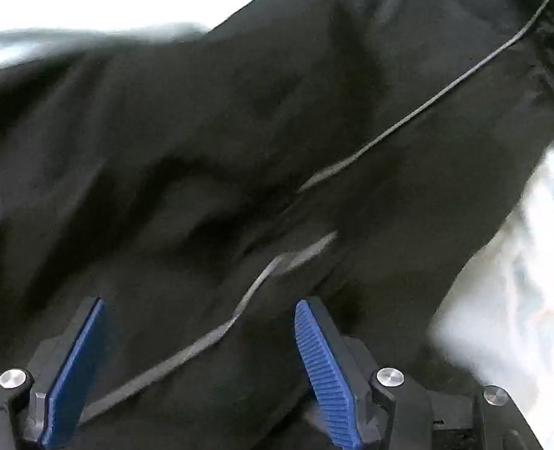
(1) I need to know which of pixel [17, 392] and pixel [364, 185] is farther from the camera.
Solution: Pixel [364, 185] is the farther one.
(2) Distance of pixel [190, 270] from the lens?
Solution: Estimated at 184 mm.
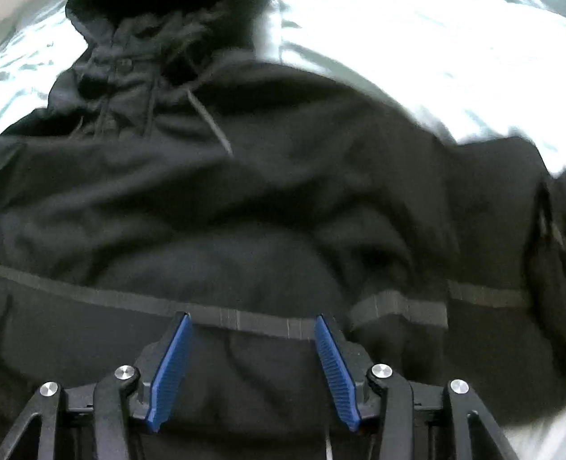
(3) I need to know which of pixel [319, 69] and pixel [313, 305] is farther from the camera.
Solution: Pixel [319, 69] is the farther one.
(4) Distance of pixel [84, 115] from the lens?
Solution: Estimated at 205 mm.
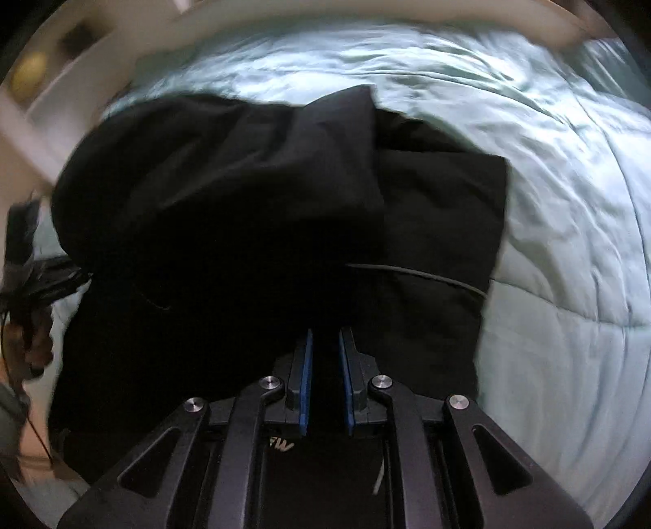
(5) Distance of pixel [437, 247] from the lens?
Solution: Estimated at 178 mm.
